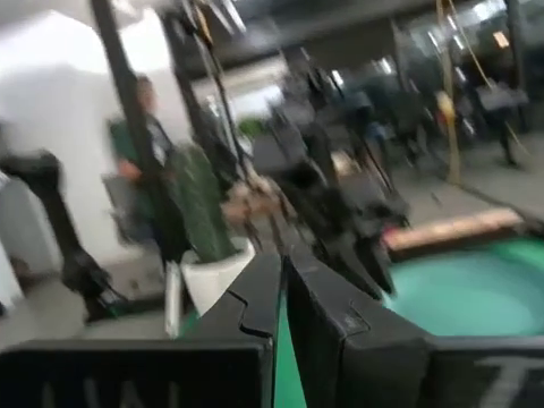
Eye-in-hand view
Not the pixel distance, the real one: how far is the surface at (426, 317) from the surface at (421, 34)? The real-world distance between the surface at (426, 317) and the surface at (421, 34) is approximately 4.95 metres.
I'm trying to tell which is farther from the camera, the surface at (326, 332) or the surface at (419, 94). For the surface at (326, 332) versus the surface at (419, 94), the deeper object is the surface at (419, 94).
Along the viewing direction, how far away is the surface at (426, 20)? The distance between the lens and the surface at (426, 20) is 4.61 metres.
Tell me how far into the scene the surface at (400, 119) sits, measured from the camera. The scene depth at the surface at (400, 119) is 4.69 metres.
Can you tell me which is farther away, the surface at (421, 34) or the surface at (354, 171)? Looking at the surface at (421, 34) and the surface at (354, 171), the one further back is the surface at (421, 34).
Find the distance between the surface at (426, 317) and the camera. The camera is separated from the surface at (426, 317) by 0.55 metres.
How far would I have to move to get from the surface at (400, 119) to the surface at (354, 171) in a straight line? The direct distance between the surface at (400, 119) and the surface at (354, 171) works out to 4.67 metres.
